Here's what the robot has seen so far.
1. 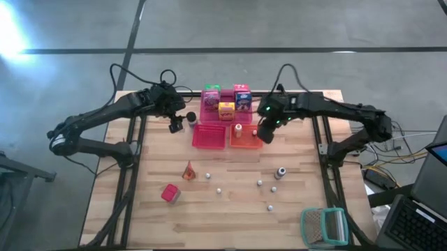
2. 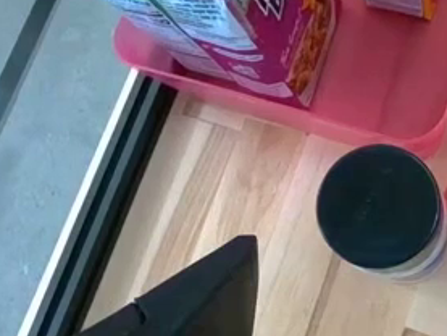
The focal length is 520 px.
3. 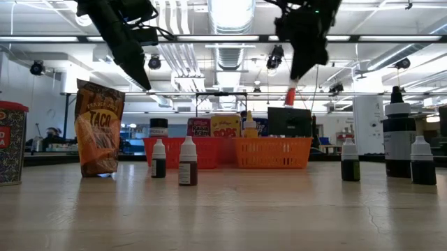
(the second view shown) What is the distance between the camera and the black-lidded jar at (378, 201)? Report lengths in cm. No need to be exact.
18cm

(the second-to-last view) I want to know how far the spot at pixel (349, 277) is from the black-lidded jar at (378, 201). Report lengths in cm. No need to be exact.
12cm

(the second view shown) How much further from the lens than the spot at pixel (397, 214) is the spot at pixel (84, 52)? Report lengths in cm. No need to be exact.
132cm

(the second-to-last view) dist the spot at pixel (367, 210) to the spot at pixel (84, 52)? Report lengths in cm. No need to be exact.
141cm

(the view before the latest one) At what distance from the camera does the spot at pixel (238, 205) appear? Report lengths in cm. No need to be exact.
32cm

